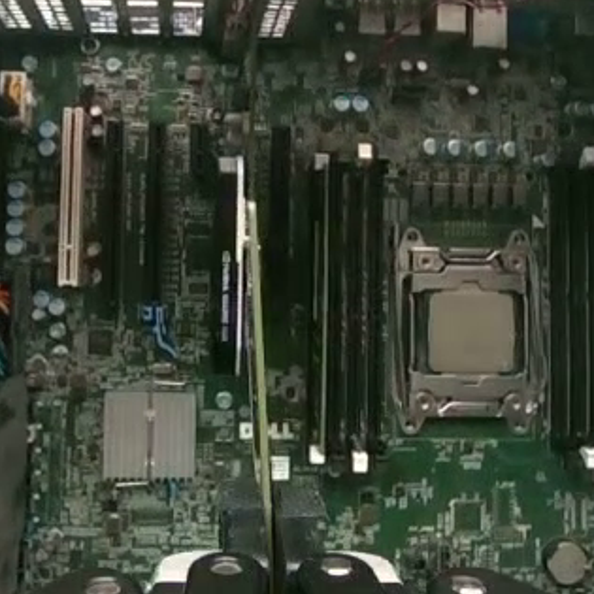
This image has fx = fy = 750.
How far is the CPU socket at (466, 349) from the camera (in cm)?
37.1
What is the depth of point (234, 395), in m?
0.370
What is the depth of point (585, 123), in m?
0.386
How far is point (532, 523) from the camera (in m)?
0.372
